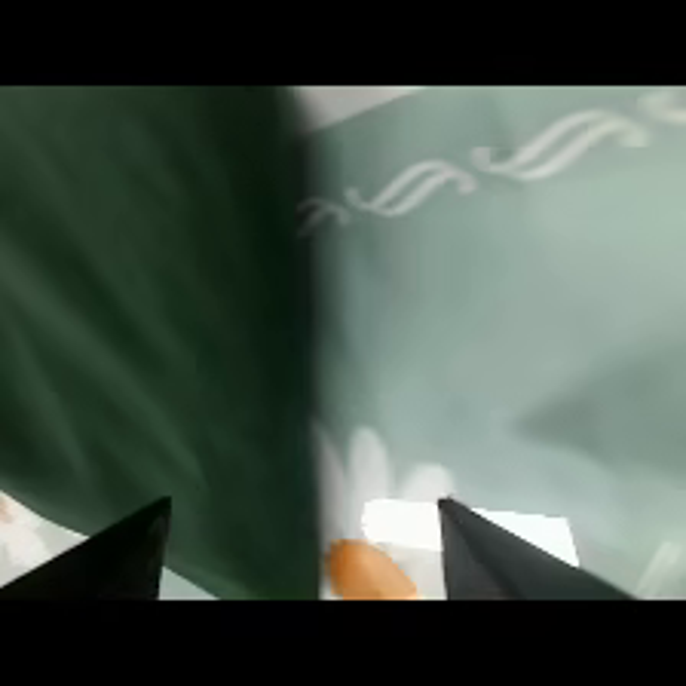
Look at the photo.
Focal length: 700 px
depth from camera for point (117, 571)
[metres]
0.151 m.
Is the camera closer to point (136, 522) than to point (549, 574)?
No.
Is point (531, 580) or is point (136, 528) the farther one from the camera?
Point (136, 528).
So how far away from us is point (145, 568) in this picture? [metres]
0.172 m.
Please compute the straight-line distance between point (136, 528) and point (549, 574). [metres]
0.094 m.
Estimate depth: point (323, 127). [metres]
0.171 m.
